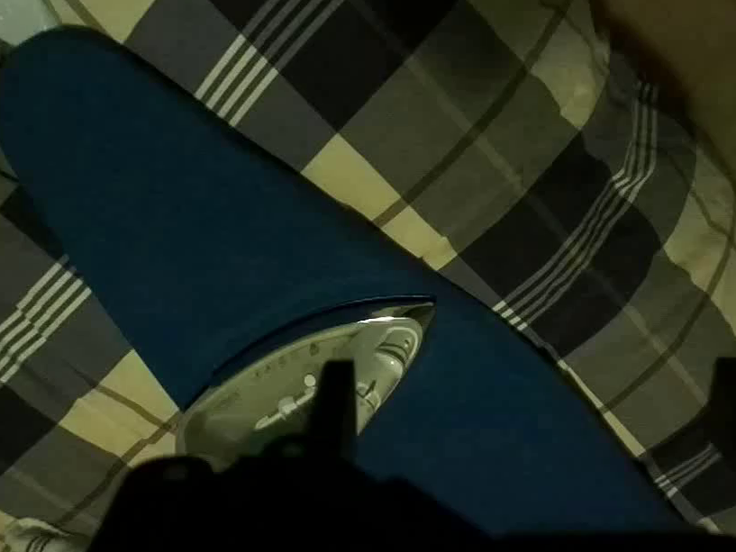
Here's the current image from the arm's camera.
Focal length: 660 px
iron pixel = x=282, y=377
pixel x=31, y=185 range from camera (centimeters) = 54
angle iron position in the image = no angle iron in view
pixel x=202, y=128 depth from viewpoint (centimeters) = 52
